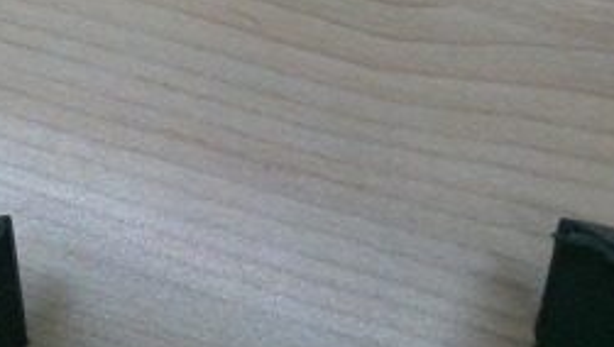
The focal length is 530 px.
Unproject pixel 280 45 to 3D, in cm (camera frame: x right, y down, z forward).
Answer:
(-0.6, -2.8, 11.9)

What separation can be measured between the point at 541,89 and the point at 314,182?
54 mm

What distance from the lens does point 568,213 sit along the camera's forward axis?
0.111m

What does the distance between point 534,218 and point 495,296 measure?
0.018m

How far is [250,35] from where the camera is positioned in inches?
4.70

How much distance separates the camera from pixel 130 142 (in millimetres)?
105

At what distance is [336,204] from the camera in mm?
106

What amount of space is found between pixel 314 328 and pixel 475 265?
0.109 ft

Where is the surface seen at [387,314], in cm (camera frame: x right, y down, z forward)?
(1.4, 2.6, 9.9)

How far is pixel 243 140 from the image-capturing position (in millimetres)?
109

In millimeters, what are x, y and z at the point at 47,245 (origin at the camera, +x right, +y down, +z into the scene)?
(-49, 14, 95)

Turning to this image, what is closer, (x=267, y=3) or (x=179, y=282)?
(x=179, y=282)

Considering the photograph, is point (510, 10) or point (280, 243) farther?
point (510, 10)

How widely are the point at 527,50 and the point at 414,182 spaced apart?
43mm

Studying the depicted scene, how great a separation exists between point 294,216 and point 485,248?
1.44 inches

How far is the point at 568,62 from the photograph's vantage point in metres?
0.126

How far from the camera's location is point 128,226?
0.098m

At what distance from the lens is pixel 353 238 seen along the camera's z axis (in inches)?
4.08

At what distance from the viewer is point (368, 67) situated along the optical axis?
0.392ft

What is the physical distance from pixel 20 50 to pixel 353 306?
8.9 centimetres

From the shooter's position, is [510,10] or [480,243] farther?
[510,10]
